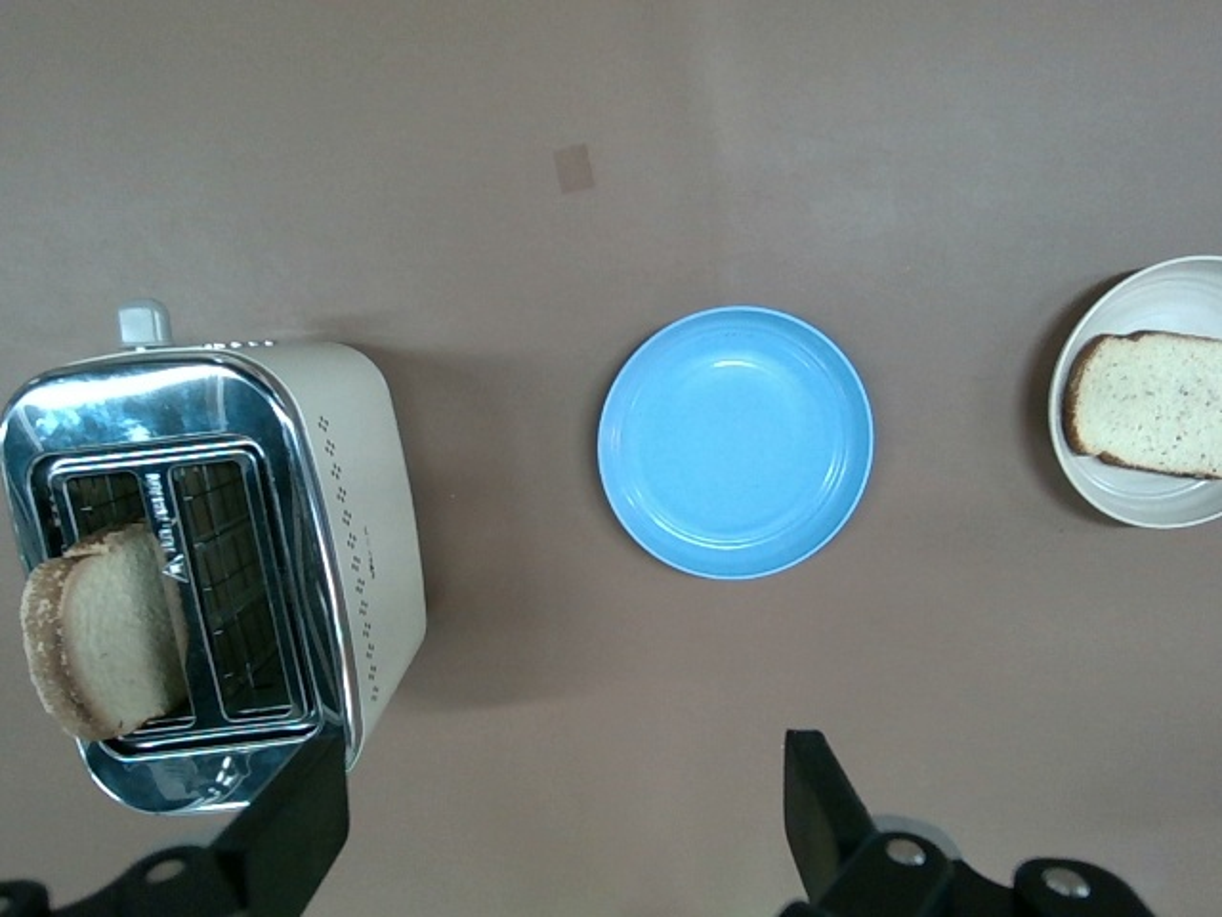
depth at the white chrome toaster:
366 mm.
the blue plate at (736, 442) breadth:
199 mm.
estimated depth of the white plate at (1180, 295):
535 mm.
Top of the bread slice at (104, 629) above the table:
228 mm.
